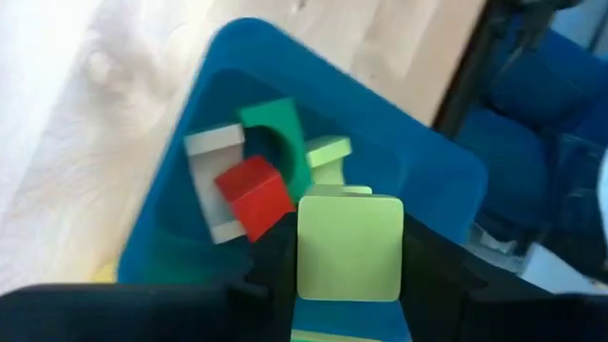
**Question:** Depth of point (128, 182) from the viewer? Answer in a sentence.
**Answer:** From the lens, point (128, 182) is about 17.4 cm away.

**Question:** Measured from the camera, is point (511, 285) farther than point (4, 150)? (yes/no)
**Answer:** no

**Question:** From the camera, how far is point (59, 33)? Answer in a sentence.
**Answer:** Point (59, 33) lies at roughly 14.8 cm from the camera.

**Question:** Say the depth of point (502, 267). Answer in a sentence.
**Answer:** Measured from the camera, point (502, 267) is 79.2 cm away.

